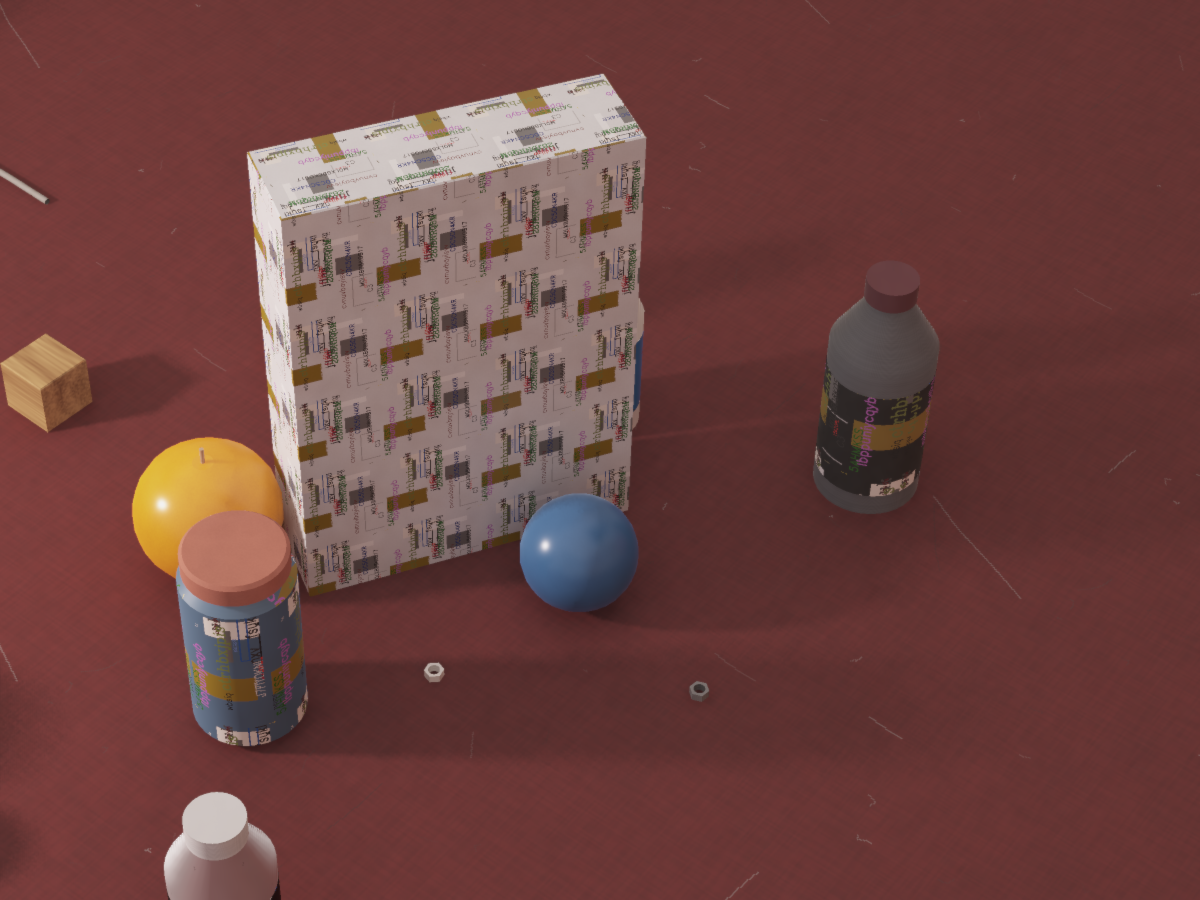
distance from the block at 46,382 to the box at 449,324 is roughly 0.30 m
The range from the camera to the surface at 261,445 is 1.55 m.
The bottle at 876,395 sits 1.45 m from the camera.
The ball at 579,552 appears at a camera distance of 1.41 m.
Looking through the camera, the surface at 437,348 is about 1.37 m away.
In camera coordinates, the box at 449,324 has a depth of 1.36 m.
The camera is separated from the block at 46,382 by 1.53 m.
